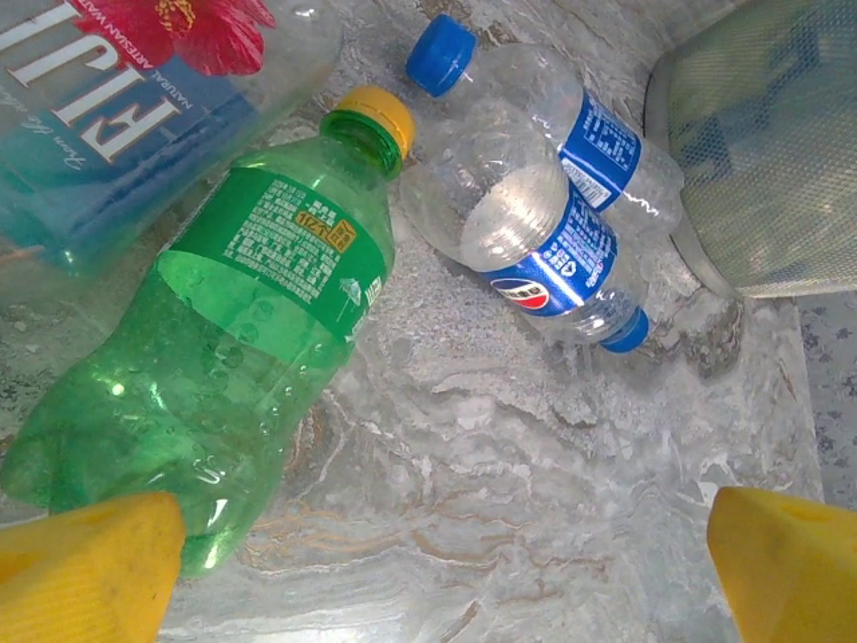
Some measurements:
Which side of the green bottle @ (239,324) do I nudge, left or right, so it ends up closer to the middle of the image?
left
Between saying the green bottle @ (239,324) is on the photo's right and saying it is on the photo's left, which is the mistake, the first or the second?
the first
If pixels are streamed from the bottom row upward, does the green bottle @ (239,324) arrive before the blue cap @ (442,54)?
yes
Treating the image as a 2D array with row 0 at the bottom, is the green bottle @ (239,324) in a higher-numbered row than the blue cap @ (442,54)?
no
